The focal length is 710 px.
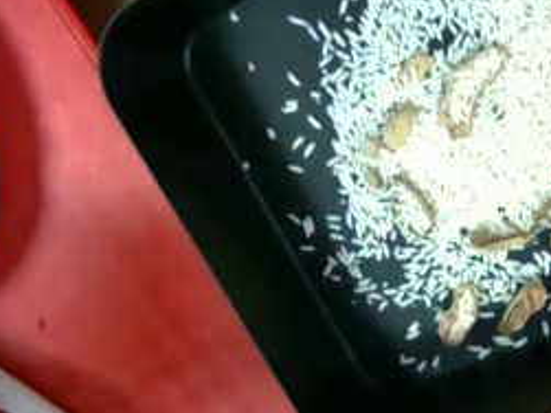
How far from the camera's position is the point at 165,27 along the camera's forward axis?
0.875 feet

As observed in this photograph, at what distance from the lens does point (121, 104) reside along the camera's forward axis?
10.18 inches

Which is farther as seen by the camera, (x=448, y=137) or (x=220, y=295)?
(x=220, y=295)

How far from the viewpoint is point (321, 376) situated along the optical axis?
0.285m

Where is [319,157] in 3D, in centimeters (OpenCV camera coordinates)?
(1.8, -1.9, 27.7)

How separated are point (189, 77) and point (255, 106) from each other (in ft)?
0.089

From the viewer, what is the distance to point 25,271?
13.71 inches

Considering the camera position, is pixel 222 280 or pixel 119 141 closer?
pixel 222 280

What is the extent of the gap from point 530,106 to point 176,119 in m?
0.129

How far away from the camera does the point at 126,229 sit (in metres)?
0.322

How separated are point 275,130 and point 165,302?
0.315 feet

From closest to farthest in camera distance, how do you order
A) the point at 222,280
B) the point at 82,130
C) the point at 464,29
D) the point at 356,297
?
the point at 464,29
the point at 222,280
the point at 356,297
the point at 82,130

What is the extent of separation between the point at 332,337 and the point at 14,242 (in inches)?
5.88

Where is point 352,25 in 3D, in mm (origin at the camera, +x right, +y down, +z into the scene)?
(28, -65, 256)

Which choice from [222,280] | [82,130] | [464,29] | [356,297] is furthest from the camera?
[82,130]

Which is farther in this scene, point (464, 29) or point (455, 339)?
point (455, 339)

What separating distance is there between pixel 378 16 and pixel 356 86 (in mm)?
26

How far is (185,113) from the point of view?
0.281 m

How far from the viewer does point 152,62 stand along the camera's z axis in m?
0.270

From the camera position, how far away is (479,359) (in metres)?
0.277

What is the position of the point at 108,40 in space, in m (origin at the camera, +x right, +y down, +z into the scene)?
(-0.052, -0.054, 0.249)

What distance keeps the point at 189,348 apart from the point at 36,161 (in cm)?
10.2

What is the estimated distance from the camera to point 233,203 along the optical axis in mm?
284
